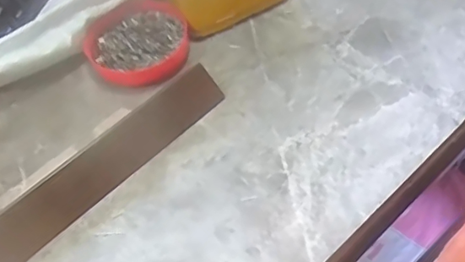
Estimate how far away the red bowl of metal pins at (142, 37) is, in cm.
46.2
